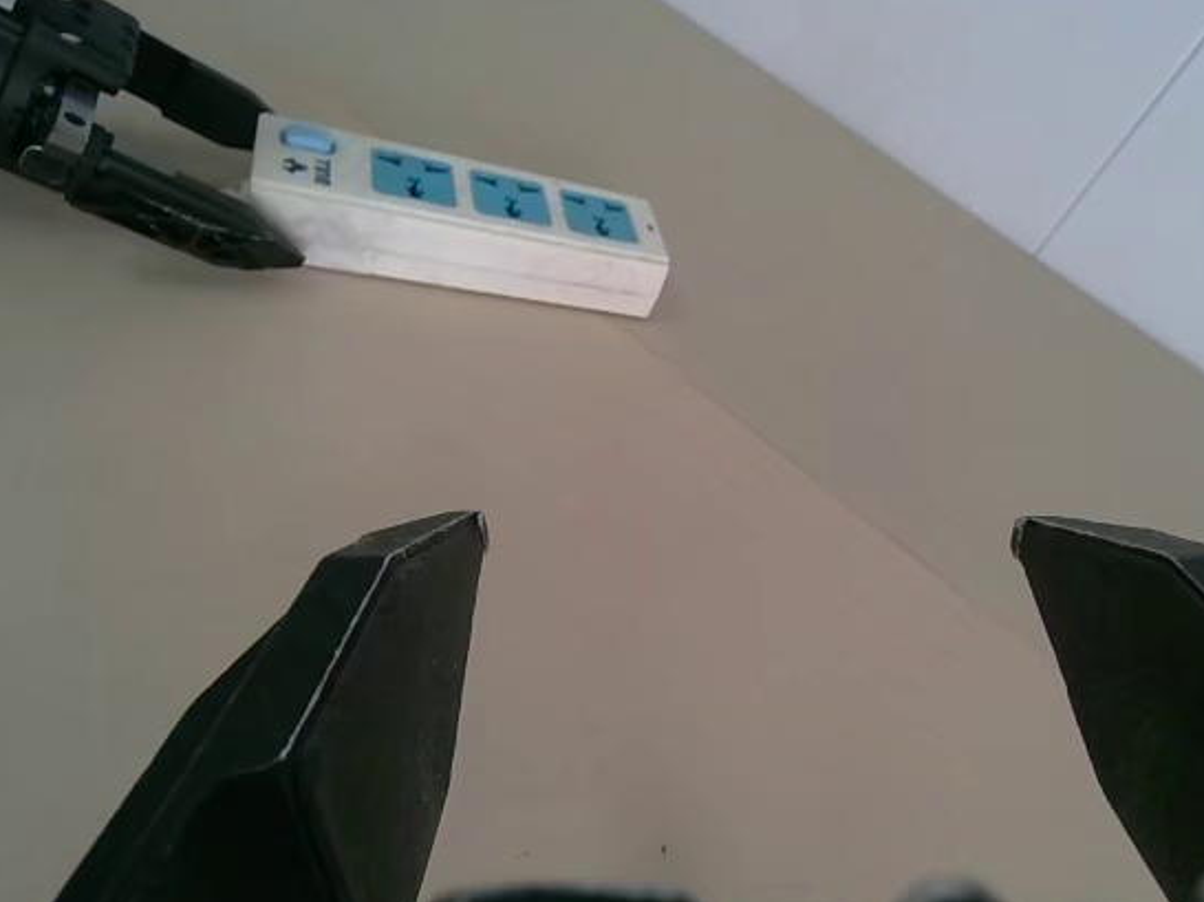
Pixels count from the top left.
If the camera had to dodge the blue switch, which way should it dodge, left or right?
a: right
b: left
a
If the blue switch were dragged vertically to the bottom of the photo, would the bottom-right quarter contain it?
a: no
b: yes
a
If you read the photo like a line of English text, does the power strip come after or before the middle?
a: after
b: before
b
